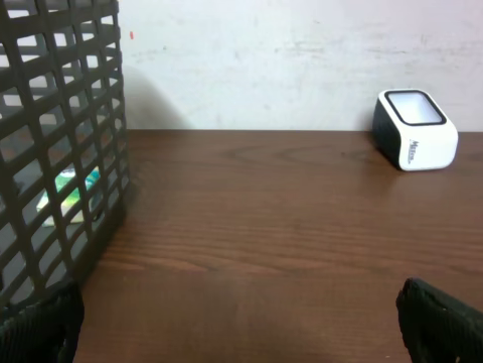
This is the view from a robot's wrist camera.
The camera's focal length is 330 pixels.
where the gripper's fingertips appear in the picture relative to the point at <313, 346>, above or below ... above
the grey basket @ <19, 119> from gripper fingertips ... 17.3 centimetres
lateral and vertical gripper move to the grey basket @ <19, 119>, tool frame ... 12.7 centimetres left, 2.2 centimetres up
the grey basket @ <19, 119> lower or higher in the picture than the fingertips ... higher
